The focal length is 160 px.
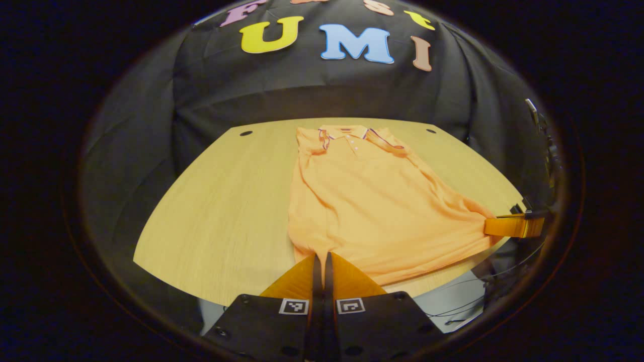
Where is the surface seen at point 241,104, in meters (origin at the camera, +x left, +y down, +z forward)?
(0.433, -0.493, 0.684)

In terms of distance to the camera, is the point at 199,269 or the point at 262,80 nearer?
the point at 199,269

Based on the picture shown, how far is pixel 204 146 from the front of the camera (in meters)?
0.820

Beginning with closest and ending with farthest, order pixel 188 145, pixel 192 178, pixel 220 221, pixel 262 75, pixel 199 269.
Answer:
pixel 199 269 → pixel 220 221 → pixel 192 178 → pixel 262 75 → pixel 188 145

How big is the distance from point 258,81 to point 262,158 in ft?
1.894

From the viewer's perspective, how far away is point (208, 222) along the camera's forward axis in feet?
0.734

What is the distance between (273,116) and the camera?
0.753 m

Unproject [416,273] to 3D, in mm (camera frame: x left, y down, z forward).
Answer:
(-122, 130, 151)

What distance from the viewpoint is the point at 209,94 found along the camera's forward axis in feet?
1.948

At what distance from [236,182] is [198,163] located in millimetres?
239

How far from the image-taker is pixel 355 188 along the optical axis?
0.297 m

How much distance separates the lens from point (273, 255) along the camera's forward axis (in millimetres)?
188

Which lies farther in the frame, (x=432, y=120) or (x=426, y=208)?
(x=432, y=120)

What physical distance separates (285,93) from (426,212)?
0.808m

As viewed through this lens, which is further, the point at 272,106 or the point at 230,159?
the point at 272,106

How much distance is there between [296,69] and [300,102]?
0.697 feet

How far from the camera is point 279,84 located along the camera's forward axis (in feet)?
2.083

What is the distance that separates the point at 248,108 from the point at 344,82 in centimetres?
52.1

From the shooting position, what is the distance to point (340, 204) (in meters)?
0.263

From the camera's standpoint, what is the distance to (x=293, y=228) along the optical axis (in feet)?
0.720

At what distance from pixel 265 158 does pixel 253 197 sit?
6.75 inches

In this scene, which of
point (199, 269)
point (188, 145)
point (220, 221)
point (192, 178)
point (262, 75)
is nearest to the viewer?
point (199, 269)

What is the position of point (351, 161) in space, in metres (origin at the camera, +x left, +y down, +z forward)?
(-0.073, -0.066, 0.381)
